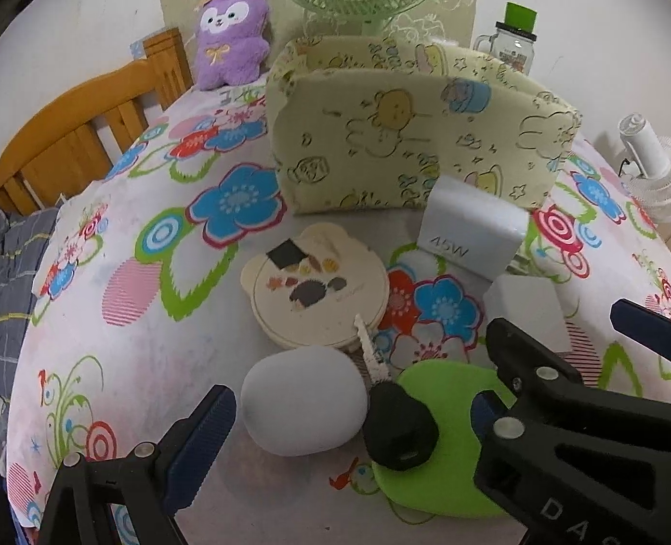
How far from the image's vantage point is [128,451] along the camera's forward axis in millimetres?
111

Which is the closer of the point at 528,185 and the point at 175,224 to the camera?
the point at 528,185

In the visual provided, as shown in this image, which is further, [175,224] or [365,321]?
[175,224]

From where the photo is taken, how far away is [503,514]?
0.087m

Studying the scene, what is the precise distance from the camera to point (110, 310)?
0.539ft

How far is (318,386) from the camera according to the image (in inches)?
4.70

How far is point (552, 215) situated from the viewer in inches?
8.06

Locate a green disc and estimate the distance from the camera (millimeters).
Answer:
(449, 431), 111 millimeters

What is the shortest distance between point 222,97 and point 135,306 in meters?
0.369

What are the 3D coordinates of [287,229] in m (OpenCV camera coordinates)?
(-0.032, -0.029, 0.195)

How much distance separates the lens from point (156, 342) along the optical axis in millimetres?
150

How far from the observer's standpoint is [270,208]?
8.22 inches

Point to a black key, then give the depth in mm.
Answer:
[398, 423], 106 mm

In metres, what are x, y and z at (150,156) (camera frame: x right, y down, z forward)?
(-0.223, -0.146, 0.288)

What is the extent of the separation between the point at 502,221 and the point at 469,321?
0.058 metres

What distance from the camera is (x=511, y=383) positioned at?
0.080 metres

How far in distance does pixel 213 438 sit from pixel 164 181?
255mm

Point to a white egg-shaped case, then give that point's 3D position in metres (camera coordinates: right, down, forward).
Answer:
(303, 400), at (-0.014, 0.054, 0.116)

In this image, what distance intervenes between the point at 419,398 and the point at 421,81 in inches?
6.00

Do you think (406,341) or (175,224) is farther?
(175,224)
